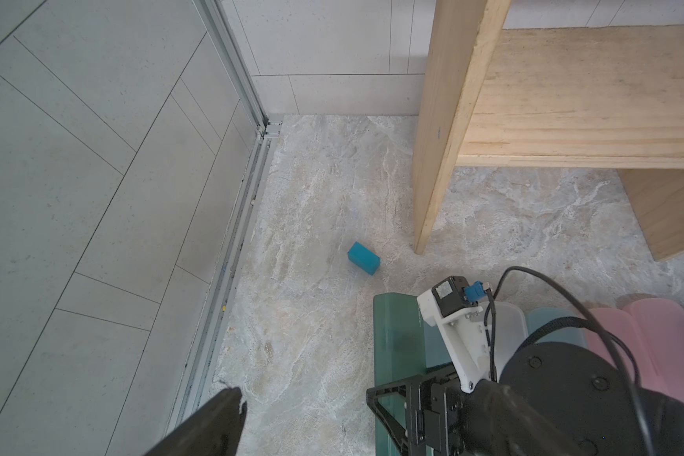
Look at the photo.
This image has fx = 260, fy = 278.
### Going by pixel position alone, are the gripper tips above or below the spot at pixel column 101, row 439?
In the frame, the gripper tips are above the spot at pixel column 101, row 439.

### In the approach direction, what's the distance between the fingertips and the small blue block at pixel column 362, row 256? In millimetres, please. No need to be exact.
I'd say 311 millimetres.

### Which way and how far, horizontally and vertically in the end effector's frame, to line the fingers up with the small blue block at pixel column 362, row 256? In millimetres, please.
Go 6 millimetres to the left and 116 millimetres down.

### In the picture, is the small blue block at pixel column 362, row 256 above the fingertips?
Yes.

